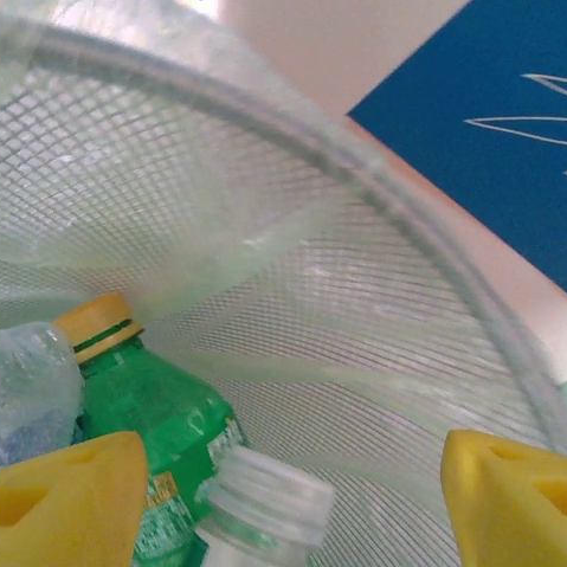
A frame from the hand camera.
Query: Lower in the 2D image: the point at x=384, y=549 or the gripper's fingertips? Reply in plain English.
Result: The point at x=384, y=549 is lower in the 2D image.
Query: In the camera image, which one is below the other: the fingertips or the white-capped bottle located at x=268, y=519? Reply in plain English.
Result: The white-capped bottle located at x=268, y=519 appears below the fingertips in the camera image.
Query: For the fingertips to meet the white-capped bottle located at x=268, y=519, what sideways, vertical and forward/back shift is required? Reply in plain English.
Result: You'd move 0.3 inches left, 2.2 inches down and 1.1 inches forward.
